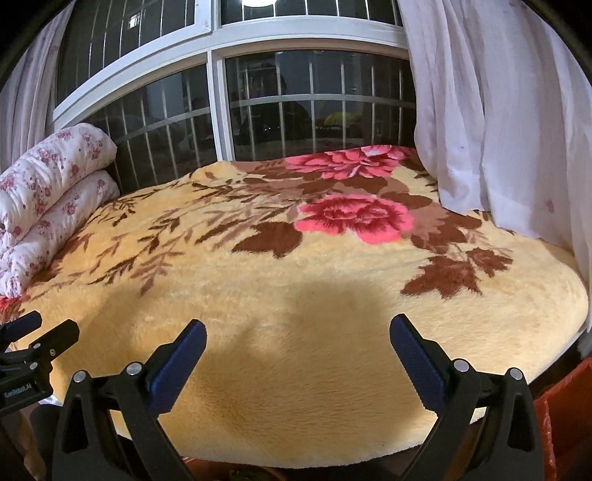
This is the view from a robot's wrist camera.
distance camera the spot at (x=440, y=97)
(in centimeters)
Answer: Roughly 34.2cm.
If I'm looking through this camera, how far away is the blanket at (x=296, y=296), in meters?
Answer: 0.221m from the camera.
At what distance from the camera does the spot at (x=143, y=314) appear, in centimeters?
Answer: It's about 19.2cm away.
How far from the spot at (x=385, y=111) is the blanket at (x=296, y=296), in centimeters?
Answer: Just about 77.7cm.
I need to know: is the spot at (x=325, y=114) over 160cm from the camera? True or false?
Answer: false
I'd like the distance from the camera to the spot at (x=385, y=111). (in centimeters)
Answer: That's 65.5cm.
